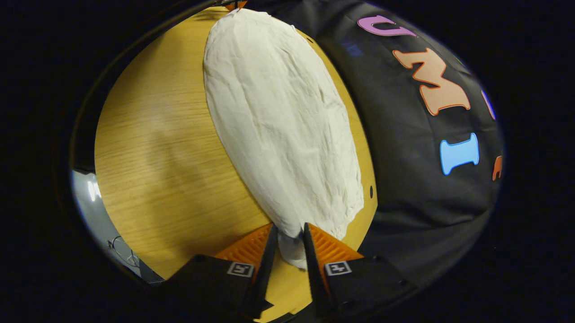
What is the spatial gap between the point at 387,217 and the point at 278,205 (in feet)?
2.683

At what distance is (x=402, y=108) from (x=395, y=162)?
0.953 ft

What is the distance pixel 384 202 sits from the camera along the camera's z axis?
0.639m

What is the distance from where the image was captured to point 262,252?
0.286 ft

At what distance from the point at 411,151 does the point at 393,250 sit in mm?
565

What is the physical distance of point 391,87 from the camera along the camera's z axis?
17.44 inches

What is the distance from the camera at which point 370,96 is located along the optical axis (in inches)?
21.26

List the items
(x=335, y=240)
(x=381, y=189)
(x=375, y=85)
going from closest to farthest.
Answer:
(x=335, y=240), (x=375, y=85), (x=381, y=189)

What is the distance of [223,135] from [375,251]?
2.731 feet

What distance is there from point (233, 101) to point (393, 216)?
0.906m

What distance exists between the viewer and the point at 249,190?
141mm

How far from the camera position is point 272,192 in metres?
0.145

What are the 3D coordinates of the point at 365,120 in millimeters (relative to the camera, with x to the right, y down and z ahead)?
(380, -247, 606)

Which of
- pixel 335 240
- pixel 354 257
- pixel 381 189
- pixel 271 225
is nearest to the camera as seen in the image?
pixel 354 257

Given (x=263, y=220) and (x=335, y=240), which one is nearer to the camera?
(x=335, y=240)

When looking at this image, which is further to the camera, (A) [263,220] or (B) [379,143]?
(B) [379,143]

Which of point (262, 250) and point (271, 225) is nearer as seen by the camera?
point (262, 250)

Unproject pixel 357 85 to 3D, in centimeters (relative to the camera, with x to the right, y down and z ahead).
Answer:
(35.3, -46.0, 56.3)

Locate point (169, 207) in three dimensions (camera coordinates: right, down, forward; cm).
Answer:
(-9.6, 3.8, 8.1)

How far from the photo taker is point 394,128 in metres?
0.508

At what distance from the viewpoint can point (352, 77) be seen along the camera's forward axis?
0.560 metres

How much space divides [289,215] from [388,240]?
0.796m

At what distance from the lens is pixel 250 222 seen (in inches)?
5.21
